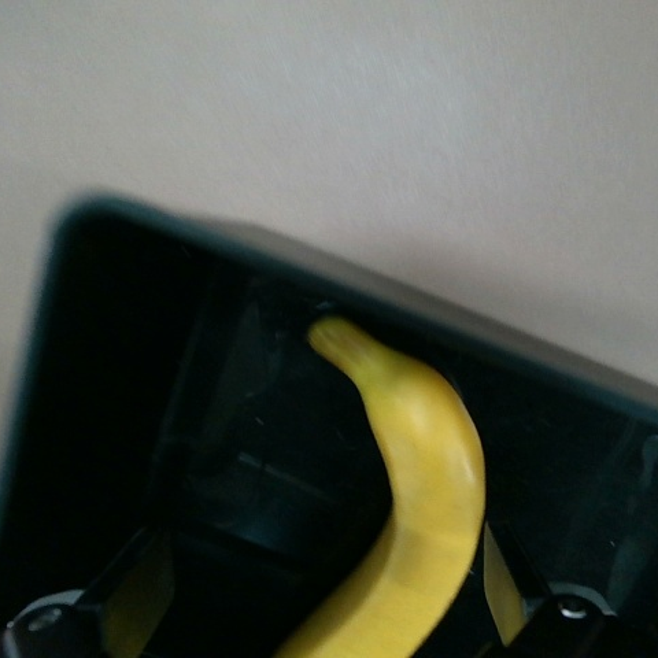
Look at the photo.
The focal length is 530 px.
- What lateral offset do the fingertips have to make up to be aligned with the banana at (429, 459)? Roughly is fine.
- right 0.03 meters
- how far do I still have to push forward to be even with the banana at (429, 459)
Roughly is fine.
- around 0.03 meters
- In the tool frame, what's the up-or-down component of the offset to the box at (565, 377) from the tool axis? Roughly is fine.
- up 0.05 meters
- The gripper needs to line up with the box at (565, 377); what side-to-side move does that take? Roughly is fine.
- right 0.06 meters
